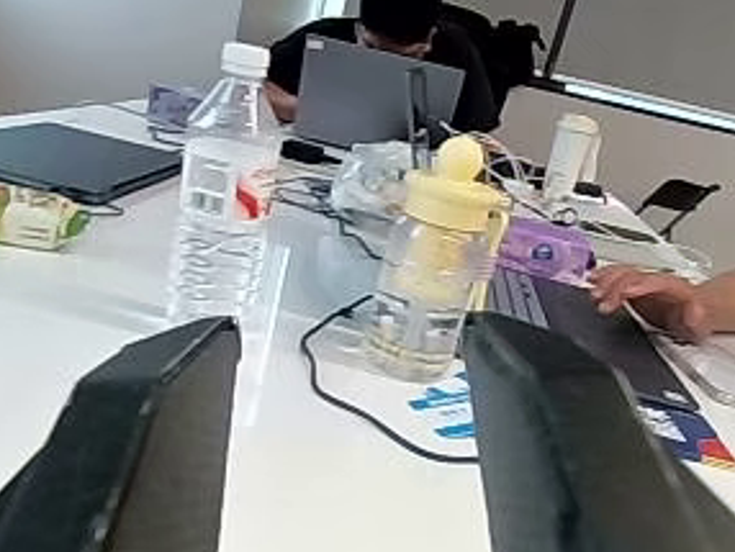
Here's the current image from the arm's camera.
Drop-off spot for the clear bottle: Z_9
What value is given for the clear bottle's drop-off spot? The drop-off spot for the clear bottle is Z_9.
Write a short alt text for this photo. Two black gripper jaws reach over a cluttered white table with bottles, laptops and cables, with people working around it.
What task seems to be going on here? The open gripper seems to be approaching the items on the table, perhaps to pick up one of the bottles, though the exact task isn't clear.
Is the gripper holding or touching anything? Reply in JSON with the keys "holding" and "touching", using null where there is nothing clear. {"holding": null, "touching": null}
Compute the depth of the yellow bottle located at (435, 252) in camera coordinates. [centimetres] ~66.6 cm
